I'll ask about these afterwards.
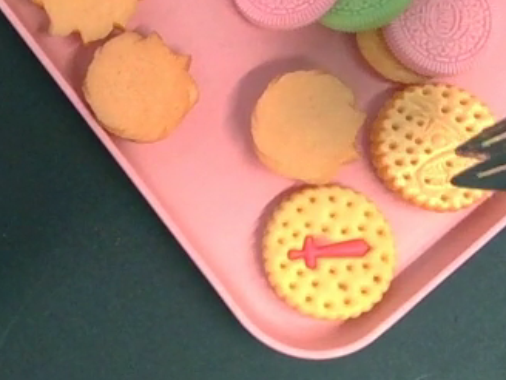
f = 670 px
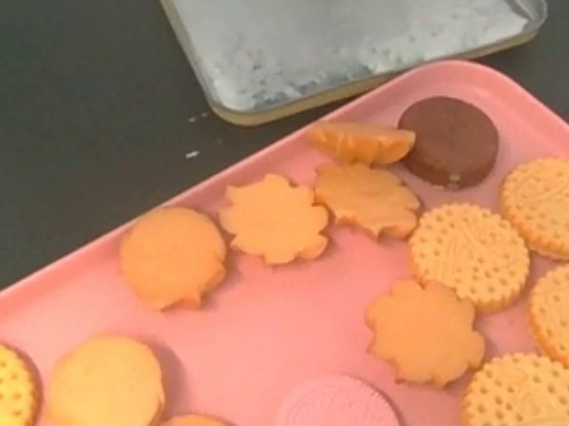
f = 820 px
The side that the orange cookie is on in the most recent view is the right.
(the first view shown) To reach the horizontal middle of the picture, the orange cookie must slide right.
